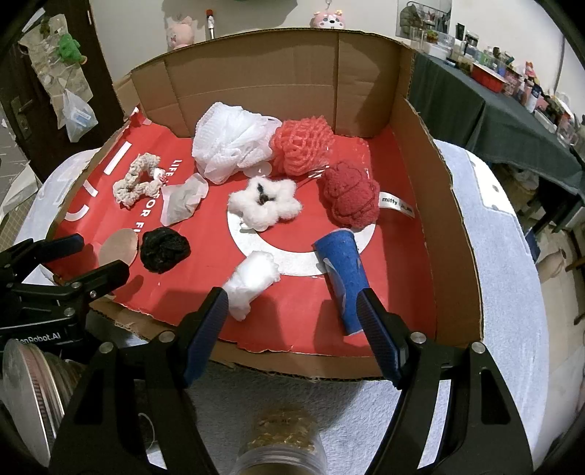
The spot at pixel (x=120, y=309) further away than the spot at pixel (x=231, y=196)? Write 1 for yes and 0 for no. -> 0
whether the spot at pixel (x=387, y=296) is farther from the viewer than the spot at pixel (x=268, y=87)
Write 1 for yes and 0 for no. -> 0
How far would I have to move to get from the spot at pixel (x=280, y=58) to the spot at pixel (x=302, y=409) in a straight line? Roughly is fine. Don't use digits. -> Thirty-two centimetres.
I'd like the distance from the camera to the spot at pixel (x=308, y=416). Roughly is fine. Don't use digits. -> Eleven centimetres.
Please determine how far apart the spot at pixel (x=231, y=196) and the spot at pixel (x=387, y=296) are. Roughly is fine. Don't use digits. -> Fifteen centimetres.
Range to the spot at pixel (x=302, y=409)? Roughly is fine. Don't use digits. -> Twelve centimetres.
